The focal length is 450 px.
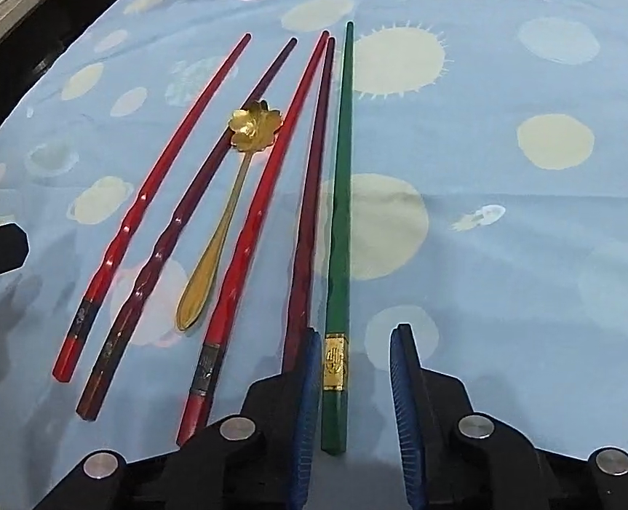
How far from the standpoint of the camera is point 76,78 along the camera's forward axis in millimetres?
332

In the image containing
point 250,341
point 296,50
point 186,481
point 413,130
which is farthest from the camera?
point 296,50

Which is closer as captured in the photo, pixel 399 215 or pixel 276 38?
pixel 399 215

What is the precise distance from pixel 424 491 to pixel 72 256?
20.8cm

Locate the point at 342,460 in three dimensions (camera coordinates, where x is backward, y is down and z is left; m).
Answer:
(-0.131, 0.064, -0.008)

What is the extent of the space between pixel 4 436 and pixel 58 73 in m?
0.33

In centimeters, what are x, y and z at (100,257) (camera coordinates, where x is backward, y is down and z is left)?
(-20.6, 0.2, 10.6)

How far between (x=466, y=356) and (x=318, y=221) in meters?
0.08

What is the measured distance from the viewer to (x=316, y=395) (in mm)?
103

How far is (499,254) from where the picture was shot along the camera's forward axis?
0.500ft

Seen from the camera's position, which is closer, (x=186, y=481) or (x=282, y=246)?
(x=186, y=481)

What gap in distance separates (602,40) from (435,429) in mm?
240

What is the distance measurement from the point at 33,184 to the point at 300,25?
0.690 feet

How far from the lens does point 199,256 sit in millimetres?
189

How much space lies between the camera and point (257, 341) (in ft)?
0.53

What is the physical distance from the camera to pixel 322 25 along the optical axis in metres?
0.27

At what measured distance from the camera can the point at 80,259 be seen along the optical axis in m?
0.21

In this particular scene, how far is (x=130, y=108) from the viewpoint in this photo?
0.27 m

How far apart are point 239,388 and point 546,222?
0.417 ft

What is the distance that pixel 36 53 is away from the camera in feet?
1.78

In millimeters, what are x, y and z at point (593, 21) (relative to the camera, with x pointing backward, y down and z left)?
(-207, -141, -167)

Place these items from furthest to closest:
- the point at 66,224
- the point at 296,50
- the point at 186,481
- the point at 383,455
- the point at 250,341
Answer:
the point at 296,50
the point at 66,224
the point at 250,341
the point at 383,455
the point at 186,481

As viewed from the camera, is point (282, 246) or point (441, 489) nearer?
point (441, 489)
